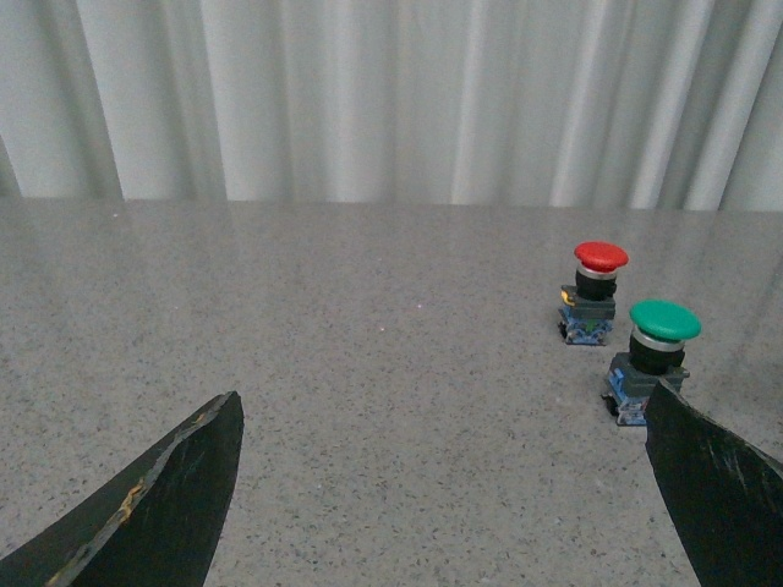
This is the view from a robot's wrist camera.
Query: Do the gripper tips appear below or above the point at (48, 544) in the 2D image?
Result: above
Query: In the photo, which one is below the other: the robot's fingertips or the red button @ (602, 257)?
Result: the robot's fingertips
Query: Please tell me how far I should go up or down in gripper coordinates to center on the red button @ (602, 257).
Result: down 7.9 centimetres
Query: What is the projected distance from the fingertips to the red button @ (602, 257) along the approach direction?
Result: 24.2 centimetres
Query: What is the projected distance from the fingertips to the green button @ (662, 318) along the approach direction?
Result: 16.3 centimetres
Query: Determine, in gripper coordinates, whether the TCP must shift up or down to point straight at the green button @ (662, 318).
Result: down
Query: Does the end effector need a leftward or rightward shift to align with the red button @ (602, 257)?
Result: right
